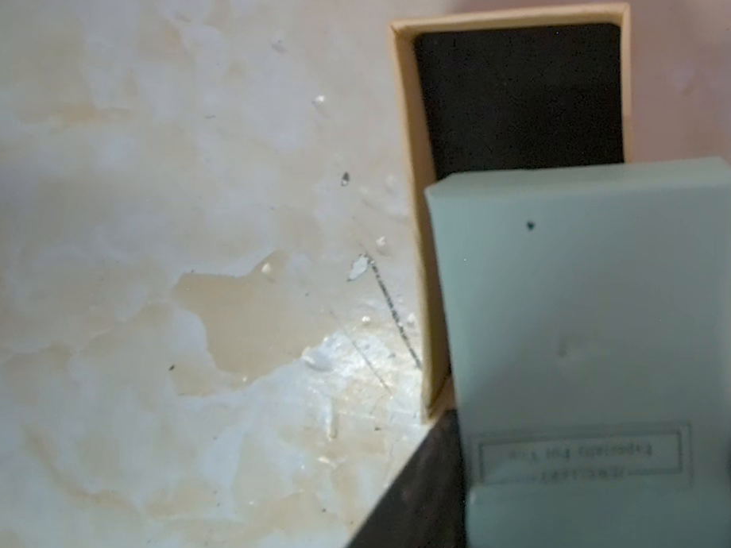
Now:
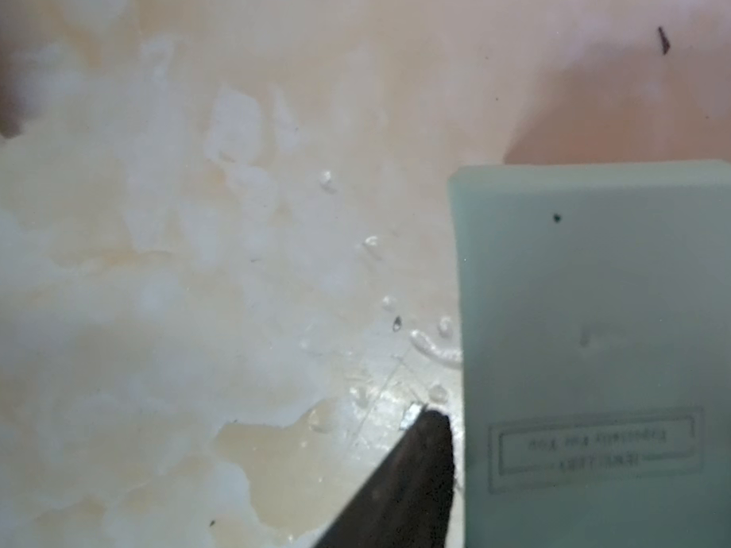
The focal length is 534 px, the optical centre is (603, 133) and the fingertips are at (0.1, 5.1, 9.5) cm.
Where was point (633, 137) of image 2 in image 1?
out of view
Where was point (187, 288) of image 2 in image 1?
[146, 144]
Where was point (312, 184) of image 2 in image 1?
[264, 44]
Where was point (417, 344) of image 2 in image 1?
[366, 200]
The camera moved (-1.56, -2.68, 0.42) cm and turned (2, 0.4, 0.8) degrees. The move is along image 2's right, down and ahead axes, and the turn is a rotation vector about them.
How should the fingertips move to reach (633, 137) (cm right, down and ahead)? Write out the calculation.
In image 1: out of view, so can't triangulate
Estimated depth ≈ 12.7 cm
Right of the camera = (x - centre x) * depth / focal length = (633 - 603) * 12.7 / 534 = 0.7 cm
Down from the camera = (y - centre y) * depth / focal length = (137 - 133) * 12.7 / 534 = 0.1 cm
Offset = (right, down, depth) - fingertips = (0.7, 0.1, 12.7) - (0.1, 5.1, 9.5) = (0.6, -5.0, 3.2) cm
Would closing now pinch that exact spot? no
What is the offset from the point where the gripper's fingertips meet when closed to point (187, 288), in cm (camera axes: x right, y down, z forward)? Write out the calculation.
In image 1: (146, 144)
Lens distortion: small
Corrected for the turn = (146, 144) rotated by (-2, -0.4, -0.8) degrees = (139, 169)
Disparity in y = 169 - 288 = -119 px
Pixels from centre = 169 - 133 = 36 px
Depth = (focal length * move down - pixels from centre * move ahead) / disparity = (534 * (-2.68) - 36 * 0.42) / (-119) = (-1431.12 - 15.12) / (-119) = -1446.24 / (-119) = 12.2 cm
Right of the camera ≈ -9.5 cm
Down from the camera ≈ 3.3 cm
Offset = (right, down, depth) - fingertips = (-9.5, 3.3, 12.2) - (0.1, 5.1, 9.5) = (-9.6, -1.8, 2.7) cm
Would closing now pinch that exact spot? no
